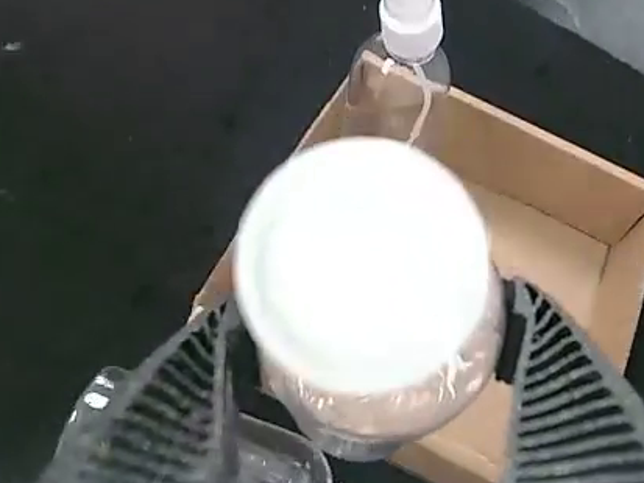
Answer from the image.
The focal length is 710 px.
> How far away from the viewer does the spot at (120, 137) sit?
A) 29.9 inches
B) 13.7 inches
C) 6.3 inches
B
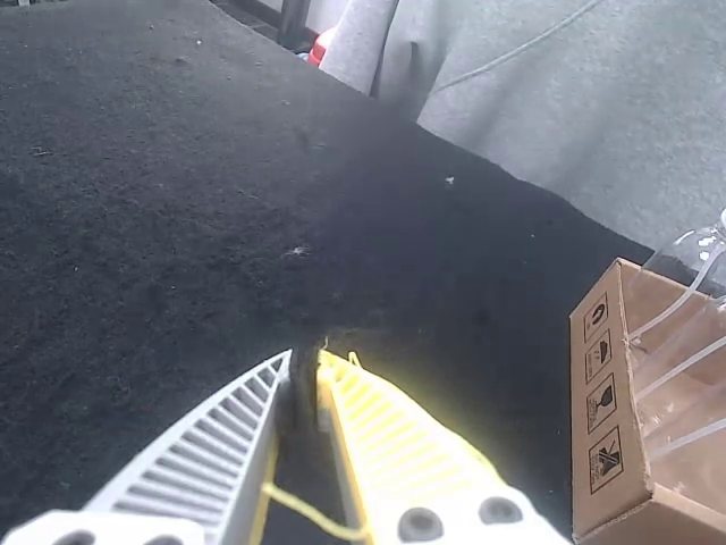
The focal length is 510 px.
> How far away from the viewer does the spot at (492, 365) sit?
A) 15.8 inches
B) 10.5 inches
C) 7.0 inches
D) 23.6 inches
B
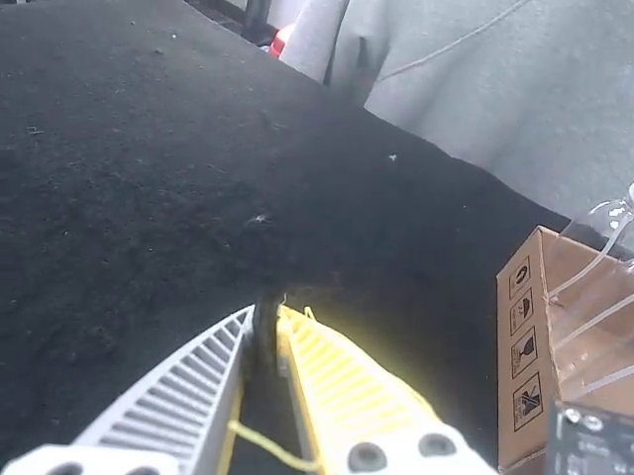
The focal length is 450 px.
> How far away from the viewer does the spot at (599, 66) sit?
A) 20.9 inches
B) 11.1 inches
A
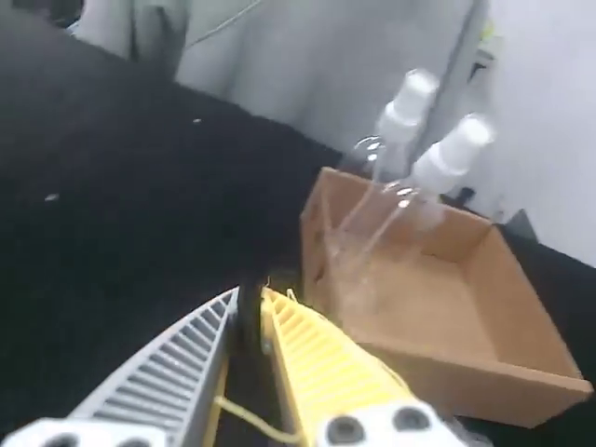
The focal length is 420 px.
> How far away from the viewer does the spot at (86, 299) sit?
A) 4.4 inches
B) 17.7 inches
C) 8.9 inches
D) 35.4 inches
C
